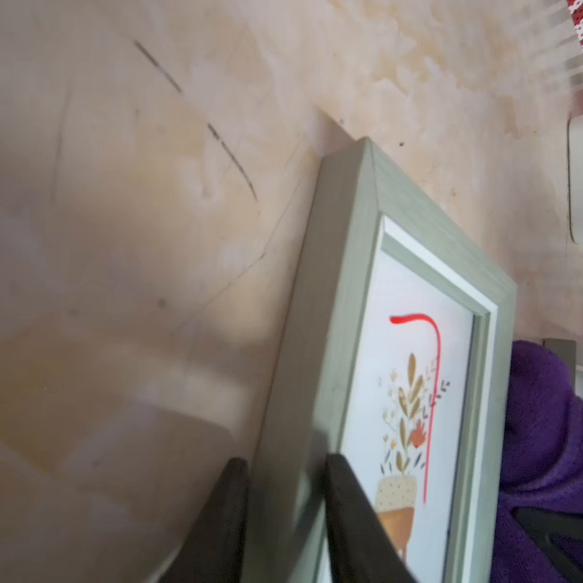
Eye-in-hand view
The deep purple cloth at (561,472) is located 0.159 metres from the end effector's fingertips.
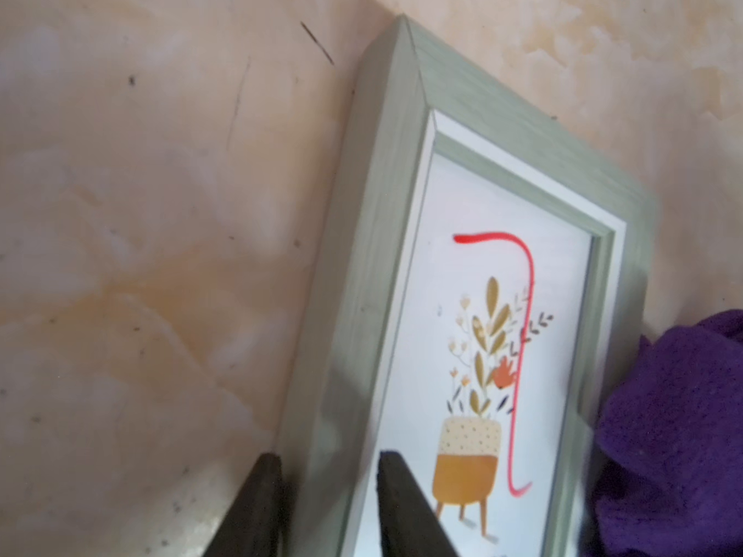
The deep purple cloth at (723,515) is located 0.125 metres from the end effector's fingertips.
